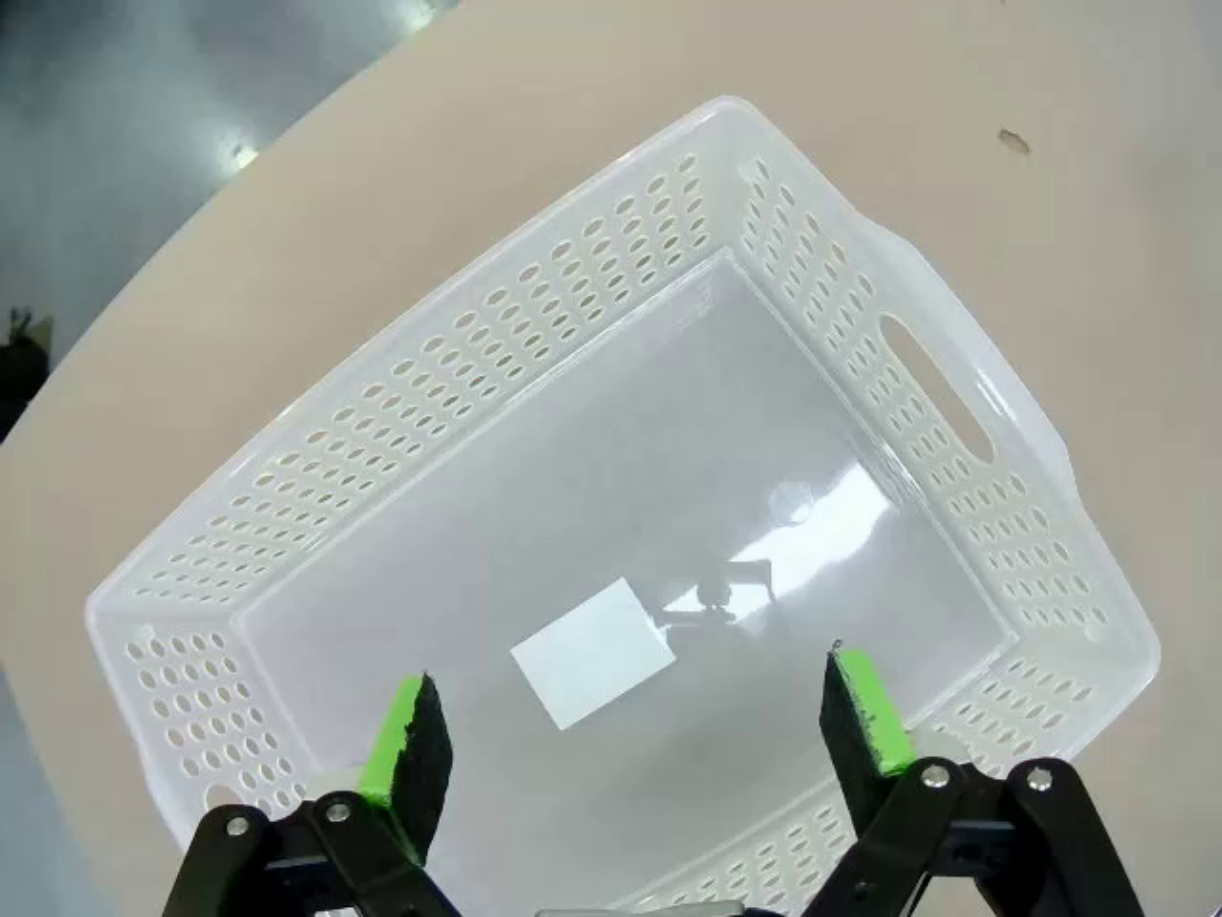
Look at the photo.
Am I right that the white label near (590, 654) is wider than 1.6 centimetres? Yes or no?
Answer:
yes
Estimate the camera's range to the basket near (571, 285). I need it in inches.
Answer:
8.7 inches
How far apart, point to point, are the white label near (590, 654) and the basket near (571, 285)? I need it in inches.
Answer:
5.1 inches
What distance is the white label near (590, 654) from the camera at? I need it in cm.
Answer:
24.3 centimetres
